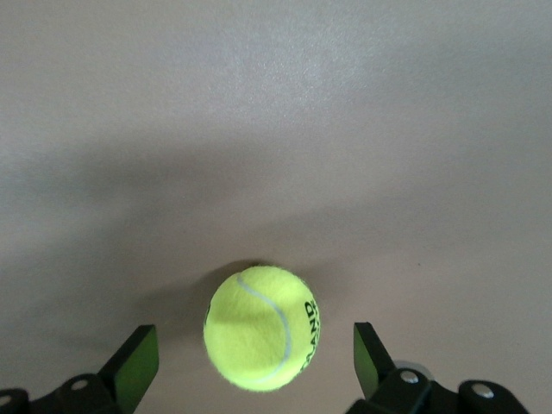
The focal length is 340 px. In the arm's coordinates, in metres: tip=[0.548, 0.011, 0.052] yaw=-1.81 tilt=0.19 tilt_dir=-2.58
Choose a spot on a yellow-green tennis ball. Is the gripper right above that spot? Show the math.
Yellow-green tennis ball: at (261, 328)
Going straight down, the gripper lands at: (256, 329)
Gap right in the image ≈ 0.003 m
Gap up in the image ≈ 0.001 m
Image right, in the arm's axes = (cos(yaw), sin(yaw)) = (cos(-1.81), sin(-1.81)) = (-0.237, -0.972)
Image up, in the arm's axes = (-sin(yaw), cos(yaw)) = (0.972, -0.237)
Move = gap right * image right + gap up * image up = 0.003 * (-0.237, -0.972) + 0.001 * (0.972, -0.237) = (0.000, -0.003) m
Target = tip + move = (0.548, 0.011) + (0.000, -0.003) = (0.548, 0.008) m
Distance to move = sqrt(0.000^2 + (-0.003)^2) = 0.003 m
Lined up (within 0.02 m)? 0.003 < 0.02, so yes
